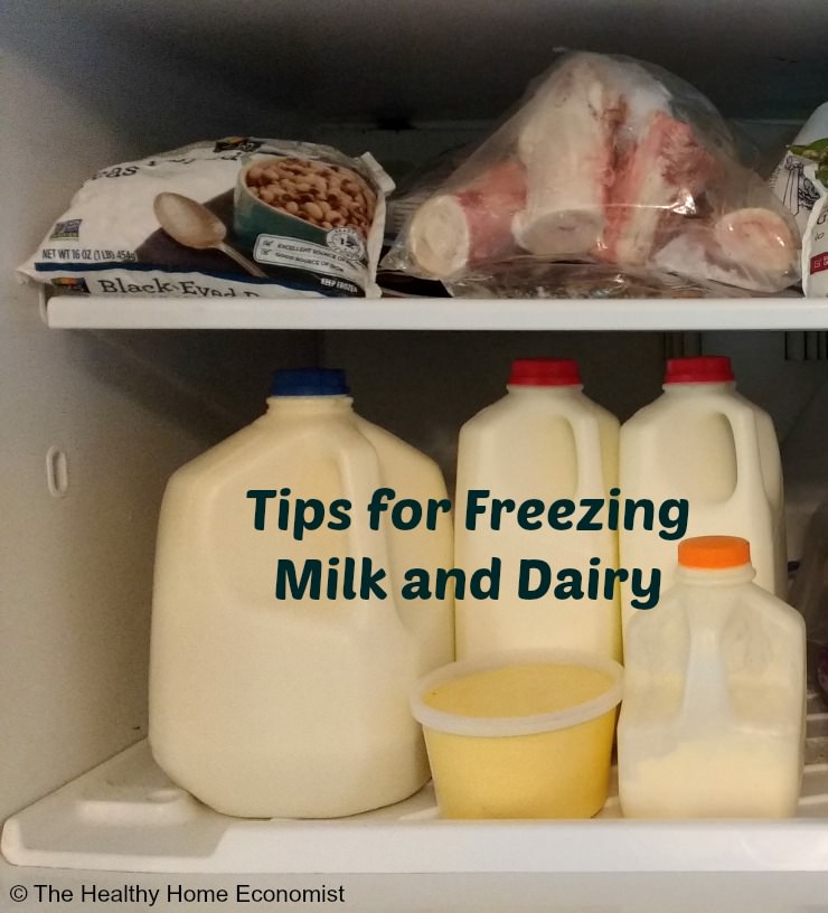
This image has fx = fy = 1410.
Input: Find the true width of the gallon milk jug @ (298, 612). Use a full sentence.
Output: Edge to edge, the gallon milk jug @ (298, 612) spans 6.6 inches.
Input: Roughly how long would you say the gallon milk jug @ (298, 612) is? Use a full sentence.
Output: A ruler laid along the gallon milk jug @ (298, 612) would read about 9.8 inches.
Input: Judging from the image, how far is the yellow butter in container @ (519, 733) from the bag of frozen food @ (605, 186)? Use a full sentence.
Output: From the yellow butter in container @ (519, 733) to the bag of frozen food @ (605, 186) it is 11.9 inches.
Input: Give the 3D distance separating the bag of black-eyed peas @ (224, 225) and the gallon milk jug @ (298, 612). Use a full sentence.
Output: The direct distance between the bag of black-eyed peas @ (224, 225) and the gallon milk jug @ (298, 612) works out to 8.5 inches.
